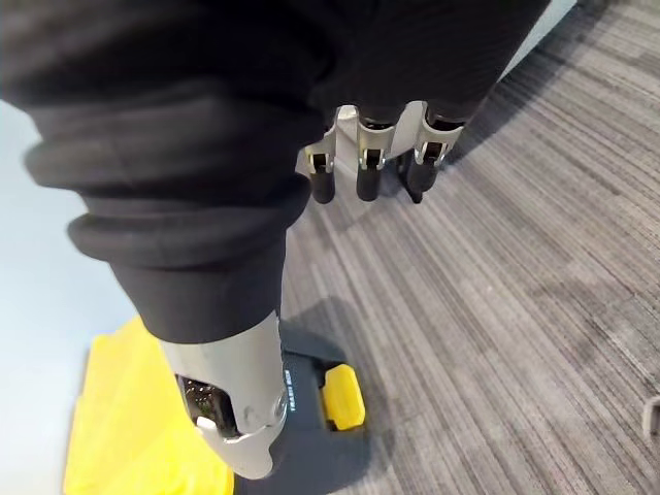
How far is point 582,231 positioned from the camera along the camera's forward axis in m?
0.547

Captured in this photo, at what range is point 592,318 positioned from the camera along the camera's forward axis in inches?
19.68

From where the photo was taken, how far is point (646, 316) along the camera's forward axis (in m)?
0.460

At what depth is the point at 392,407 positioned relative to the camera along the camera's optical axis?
0.647 m

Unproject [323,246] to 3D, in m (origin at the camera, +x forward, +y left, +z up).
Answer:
(0.931, -0.006, 0.039)

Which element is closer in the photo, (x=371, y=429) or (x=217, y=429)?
(x=217, y=429)

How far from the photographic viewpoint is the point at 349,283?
0.830 meters

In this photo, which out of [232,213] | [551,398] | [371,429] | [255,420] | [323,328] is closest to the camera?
[232,213]

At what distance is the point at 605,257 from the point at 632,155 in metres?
0.192

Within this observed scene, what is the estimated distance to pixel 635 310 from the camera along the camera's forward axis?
47.1 centimetres

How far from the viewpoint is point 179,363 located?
0.186ft

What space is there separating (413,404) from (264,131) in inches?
26.84

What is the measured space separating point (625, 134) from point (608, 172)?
0.077 metres

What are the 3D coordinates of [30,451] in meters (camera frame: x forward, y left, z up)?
(0.460, 0.440, -0.289)

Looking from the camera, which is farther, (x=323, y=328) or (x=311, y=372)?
(x=323, y=328)

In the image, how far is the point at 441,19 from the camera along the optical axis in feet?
0.162

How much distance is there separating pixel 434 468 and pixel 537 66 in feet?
2.824

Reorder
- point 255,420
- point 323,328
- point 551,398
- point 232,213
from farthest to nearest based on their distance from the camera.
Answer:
1. point 323,328
2. point 551,398
3. point 255,420
4. point 232,213

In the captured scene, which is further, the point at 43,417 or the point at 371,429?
the point at 371,429

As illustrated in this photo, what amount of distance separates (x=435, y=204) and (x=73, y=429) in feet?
2.729

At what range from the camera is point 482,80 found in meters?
0.069

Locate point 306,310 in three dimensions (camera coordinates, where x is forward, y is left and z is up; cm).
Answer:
(89.5, 4.2, -14.7)

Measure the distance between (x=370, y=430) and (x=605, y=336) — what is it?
45.6 centimetres
